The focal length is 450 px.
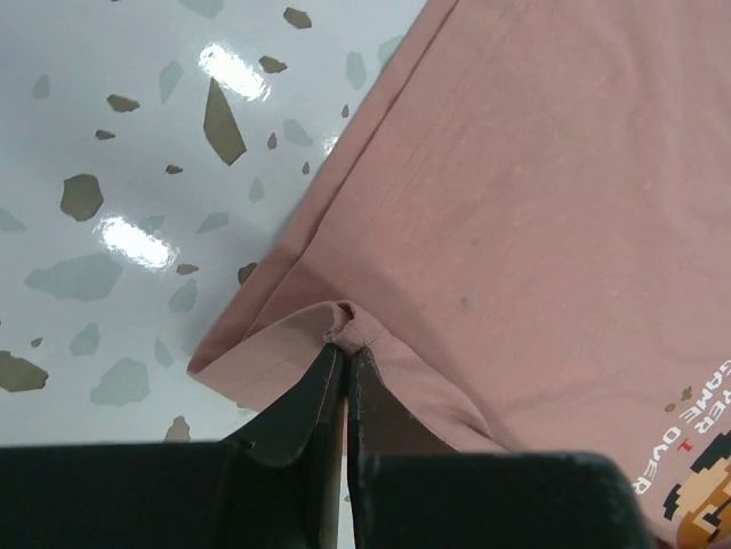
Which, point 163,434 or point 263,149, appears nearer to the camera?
point 263,149

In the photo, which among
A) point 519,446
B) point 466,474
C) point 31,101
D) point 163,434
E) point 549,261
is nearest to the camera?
point 466,474

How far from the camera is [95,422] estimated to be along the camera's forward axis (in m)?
0.202

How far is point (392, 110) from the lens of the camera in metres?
0.193

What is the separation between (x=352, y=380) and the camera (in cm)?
11.0

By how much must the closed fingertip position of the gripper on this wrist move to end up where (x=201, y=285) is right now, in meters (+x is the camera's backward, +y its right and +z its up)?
(-0.047, -0.067, 0.021)

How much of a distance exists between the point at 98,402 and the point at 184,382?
0.123 ft

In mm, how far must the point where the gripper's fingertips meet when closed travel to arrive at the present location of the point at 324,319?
36

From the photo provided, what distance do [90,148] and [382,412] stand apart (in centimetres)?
15.6

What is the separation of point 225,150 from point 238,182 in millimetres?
14

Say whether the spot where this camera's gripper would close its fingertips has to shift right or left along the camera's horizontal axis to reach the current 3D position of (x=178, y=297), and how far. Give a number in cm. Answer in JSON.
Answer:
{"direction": "left", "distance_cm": 7.7}

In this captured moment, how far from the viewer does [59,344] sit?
18.7 centimetres

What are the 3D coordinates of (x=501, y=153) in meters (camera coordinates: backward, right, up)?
(-0.212, 0.062, 0.059)

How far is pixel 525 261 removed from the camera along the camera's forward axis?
234 millimetres

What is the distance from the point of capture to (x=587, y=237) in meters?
0.239

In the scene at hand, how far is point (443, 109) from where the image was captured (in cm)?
19.8

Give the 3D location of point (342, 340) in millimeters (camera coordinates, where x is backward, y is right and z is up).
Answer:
(-144, -10, -20)

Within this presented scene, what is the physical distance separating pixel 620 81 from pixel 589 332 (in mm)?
136

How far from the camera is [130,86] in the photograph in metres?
0.166

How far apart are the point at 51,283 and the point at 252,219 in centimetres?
8.5

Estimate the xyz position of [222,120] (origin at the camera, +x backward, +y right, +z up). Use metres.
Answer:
(-0.177, -0.060, 0.063)

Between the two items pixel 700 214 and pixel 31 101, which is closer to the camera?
pixel 31 101

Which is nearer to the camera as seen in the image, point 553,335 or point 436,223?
point 436,223

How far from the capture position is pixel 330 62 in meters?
0.181

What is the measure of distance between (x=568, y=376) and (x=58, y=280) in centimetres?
26.7

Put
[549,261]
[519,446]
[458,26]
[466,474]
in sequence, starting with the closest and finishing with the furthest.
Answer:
1. [466,474]
2. [458,26]
3. [549,261]
4. [519,446]

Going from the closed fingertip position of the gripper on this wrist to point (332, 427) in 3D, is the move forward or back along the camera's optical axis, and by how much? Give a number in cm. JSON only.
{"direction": "back", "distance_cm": 6.1}
